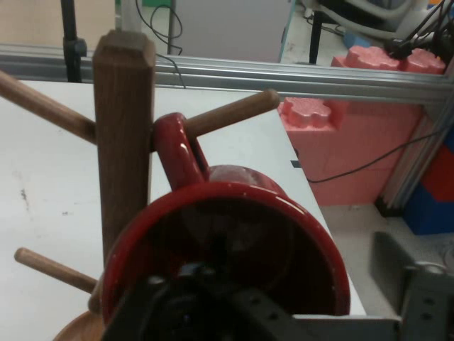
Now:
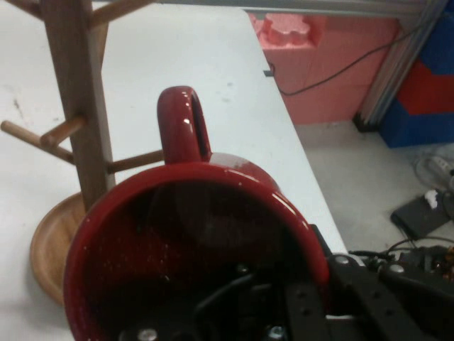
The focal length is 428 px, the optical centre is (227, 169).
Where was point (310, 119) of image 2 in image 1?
[330, 201]
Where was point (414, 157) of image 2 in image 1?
[442, 246]
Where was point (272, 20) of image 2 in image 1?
[292, 103]
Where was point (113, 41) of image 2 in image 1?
hidden
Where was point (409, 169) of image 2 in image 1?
[438, 259]
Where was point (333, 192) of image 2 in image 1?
[357, 282]
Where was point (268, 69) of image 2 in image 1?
[295, 158]
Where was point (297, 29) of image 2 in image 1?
[318, 112]
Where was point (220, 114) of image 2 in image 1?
hidden
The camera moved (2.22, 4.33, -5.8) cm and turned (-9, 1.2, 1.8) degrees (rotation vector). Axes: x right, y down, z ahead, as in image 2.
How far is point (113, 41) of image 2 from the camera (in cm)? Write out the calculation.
In image 1: hidden, so can't triangulate
Depth ≈ 70.0 cm
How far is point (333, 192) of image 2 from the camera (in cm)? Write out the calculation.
In image 1: (357, 282)
Lens distortion: small
Corrected for the turn = (357, 282) rotated by (9, -1.2, -1.8) degrees = (346, 208)
Disparity in y = 208 − 192 = 16 px
Pixels from centre = 208 − 169 = 39 px
Depth = (focal length × move down − pixels from centre × move ahead) / disparity = (428 × 4.33 − 39 × (-5.8)) / 16 = (1853.24 − (-226.2)) / 16 = 2079.44 / 16 = 130.0 cm
